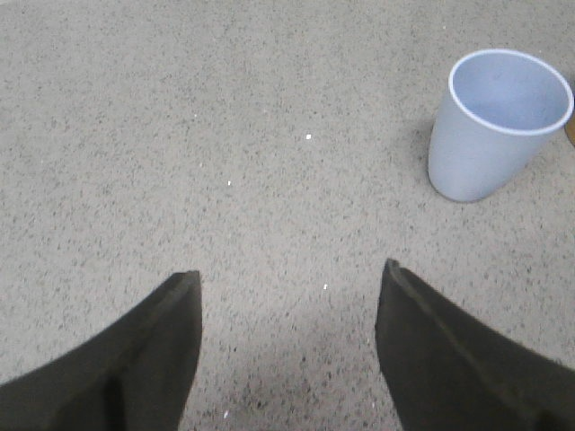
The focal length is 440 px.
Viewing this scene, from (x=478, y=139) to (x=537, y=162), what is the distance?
13.7cm

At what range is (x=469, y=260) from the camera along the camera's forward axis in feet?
1.114

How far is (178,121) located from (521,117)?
29.3 centimetres

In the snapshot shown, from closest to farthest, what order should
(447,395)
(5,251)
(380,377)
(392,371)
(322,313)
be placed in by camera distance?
1. (447,395)
2. (392,371)
3. (380,377)
4. (322,313)
5. (5,251)

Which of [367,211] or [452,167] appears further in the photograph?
[367,211]

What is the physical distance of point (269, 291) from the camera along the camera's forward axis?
329 mm

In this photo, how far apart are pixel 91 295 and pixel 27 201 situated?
11.1cm

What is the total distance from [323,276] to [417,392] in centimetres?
24.3

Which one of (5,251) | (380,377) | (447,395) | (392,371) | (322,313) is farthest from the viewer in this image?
(5,251)

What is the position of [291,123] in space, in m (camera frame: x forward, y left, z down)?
(0.417, -0.003, -0.068)

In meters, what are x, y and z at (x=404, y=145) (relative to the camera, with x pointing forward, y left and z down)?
(0.400, -0.106, -0.045)

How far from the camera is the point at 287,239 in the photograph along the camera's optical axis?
0.352 metres

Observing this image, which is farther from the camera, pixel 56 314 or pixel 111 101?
pixel 111 101

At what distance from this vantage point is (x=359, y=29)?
489 millimetres

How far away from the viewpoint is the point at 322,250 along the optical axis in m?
0.346

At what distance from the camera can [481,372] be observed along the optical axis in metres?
0.070

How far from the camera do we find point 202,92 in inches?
17.36

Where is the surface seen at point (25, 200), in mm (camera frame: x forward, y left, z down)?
(375, 222, 4)

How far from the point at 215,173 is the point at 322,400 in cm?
20.1

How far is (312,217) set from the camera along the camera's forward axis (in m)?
0.362

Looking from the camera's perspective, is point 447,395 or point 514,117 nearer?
point 447,395

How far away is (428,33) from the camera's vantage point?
0.482 m

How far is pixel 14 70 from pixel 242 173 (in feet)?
0.910
